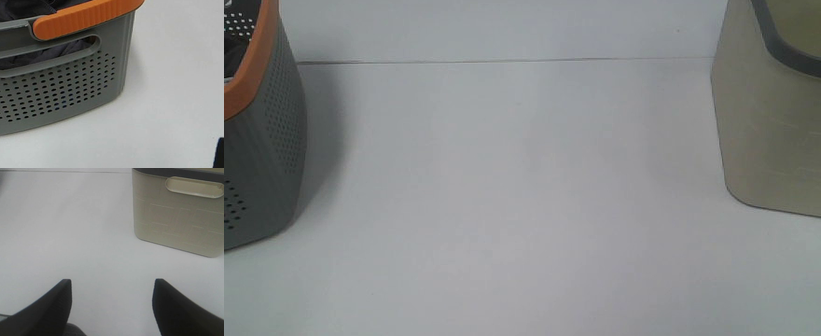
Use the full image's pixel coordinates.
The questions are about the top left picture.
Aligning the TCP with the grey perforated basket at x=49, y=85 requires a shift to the left.
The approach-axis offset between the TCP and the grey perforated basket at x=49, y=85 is 0.226 metres.
